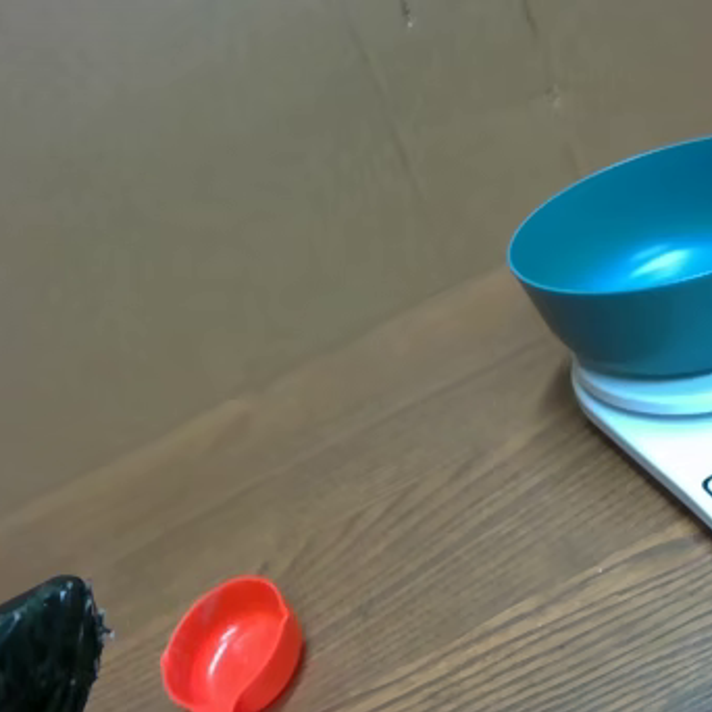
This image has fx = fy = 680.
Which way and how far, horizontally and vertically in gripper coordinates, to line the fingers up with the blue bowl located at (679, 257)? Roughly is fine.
15 cm right, 4 cm down

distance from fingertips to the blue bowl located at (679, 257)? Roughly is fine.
36 cm

